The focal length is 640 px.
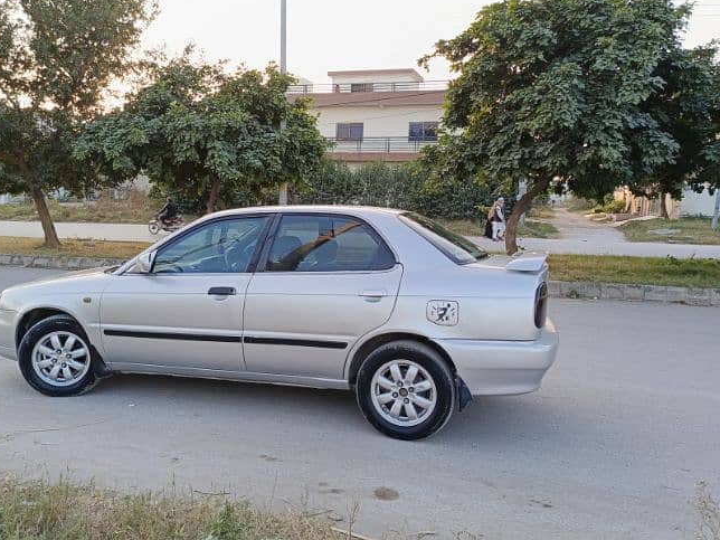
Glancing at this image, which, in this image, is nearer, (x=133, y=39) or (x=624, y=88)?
(x=624, y=88)

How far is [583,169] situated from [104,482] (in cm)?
951

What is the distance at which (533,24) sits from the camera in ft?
35.8

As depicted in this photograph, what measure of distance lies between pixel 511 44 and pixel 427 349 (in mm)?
8373

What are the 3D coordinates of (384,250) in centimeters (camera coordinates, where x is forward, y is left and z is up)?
(448, -17, 13)

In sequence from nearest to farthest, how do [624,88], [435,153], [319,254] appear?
[319,254] → [624,88] → [435,153]

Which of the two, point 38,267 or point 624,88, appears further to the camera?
point 38,267

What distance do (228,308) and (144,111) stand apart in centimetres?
1027

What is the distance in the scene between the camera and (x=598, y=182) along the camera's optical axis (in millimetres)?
11850

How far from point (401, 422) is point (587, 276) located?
7.97m

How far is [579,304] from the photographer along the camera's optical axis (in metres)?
9.95

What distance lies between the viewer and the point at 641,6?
34.8 ft

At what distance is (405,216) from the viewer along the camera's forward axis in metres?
4.81

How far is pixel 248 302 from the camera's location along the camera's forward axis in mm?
4521

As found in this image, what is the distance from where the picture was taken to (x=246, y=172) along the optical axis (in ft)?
44.6

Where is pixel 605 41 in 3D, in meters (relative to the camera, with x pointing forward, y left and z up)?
(10.35, -3.91, 3.64)

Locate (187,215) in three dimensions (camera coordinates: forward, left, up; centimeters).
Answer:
(2881, 794, 252)

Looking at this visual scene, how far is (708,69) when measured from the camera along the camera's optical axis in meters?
10.9

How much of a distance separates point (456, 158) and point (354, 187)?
16161mm

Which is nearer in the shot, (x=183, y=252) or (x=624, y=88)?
(x=183, y=252)

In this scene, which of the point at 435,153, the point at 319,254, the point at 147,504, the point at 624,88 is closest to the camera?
the point at 147,504

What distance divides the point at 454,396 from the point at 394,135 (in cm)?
3290

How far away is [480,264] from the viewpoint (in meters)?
4.48
